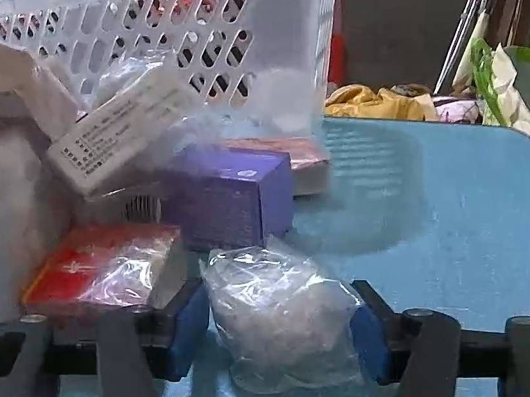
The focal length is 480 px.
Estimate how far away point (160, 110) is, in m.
0.196
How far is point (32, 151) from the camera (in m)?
0.159
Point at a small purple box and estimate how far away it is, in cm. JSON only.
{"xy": [228, 197], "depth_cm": 19.7}
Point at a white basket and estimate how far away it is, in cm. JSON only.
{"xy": [246, 29], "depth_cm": 26.5}
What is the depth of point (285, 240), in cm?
22.6
